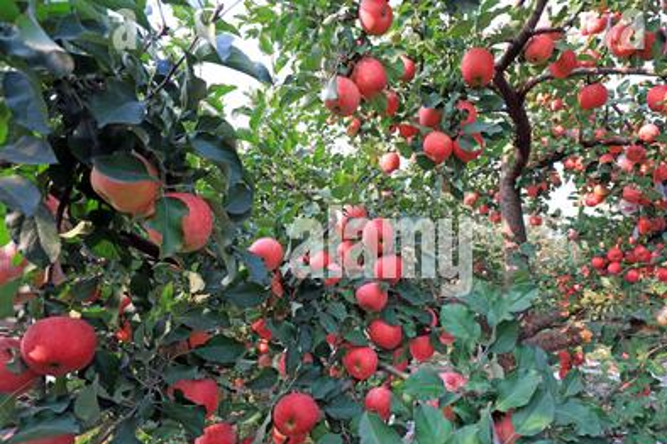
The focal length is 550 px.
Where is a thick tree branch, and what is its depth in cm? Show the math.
Location: (515, 163)
Edge pixels: (501, 72), (517, 243)
Apparent span = √((517 - 501)² + (243 - 72)²) = 172 px
Real span ≈ 48.3 cm
Distance = focal length · real span / apparent span = 550 · 48.3 / 172 = 154.4 cm
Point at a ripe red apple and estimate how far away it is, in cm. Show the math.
Location: (58, 346)
Edge pixels: (22, 351), (97, 339)
Apparent span = √((97 - 22)² + (351 - 339)²) = 76 px
Real span ≈ 7.9 cm
Distance = focal length · real span / apparent span = 550 · 7.9 / 76 = 57.2 cm
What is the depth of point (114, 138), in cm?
55.4
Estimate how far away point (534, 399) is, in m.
0.57
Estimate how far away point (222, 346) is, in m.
0.74
